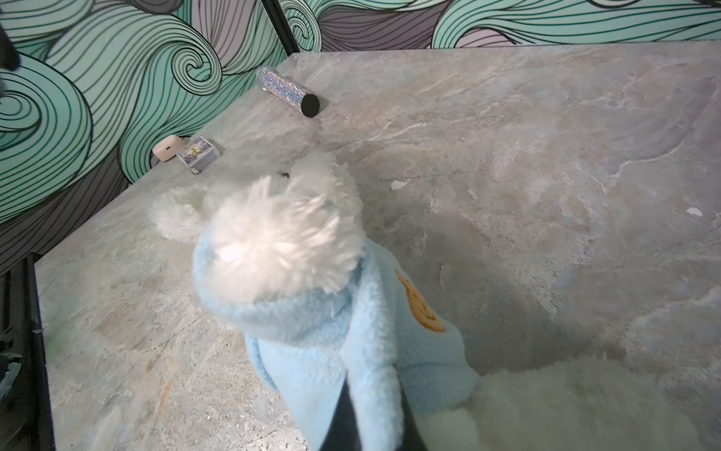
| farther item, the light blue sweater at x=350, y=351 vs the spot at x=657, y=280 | The spot at x=657, y=280 |
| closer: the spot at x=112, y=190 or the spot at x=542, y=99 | The spot at x=542, y=99 |
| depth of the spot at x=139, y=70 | 53cm |
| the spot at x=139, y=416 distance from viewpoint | 24cm |
